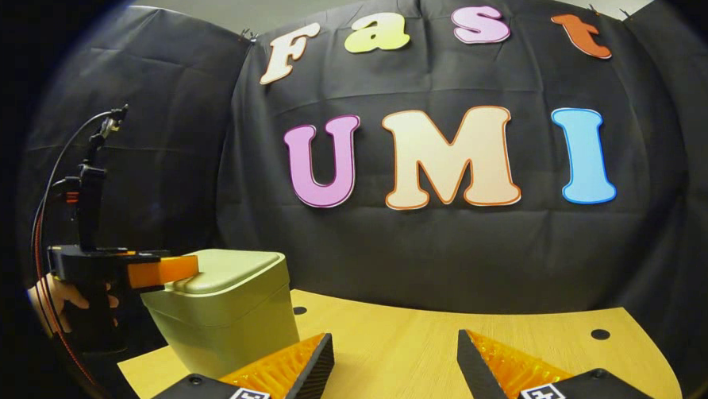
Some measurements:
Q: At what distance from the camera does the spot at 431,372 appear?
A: 0.37 meters
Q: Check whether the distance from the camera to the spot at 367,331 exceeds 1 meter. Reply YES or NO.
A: NO
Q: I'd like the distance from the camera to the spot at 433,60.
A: 0.64 meters
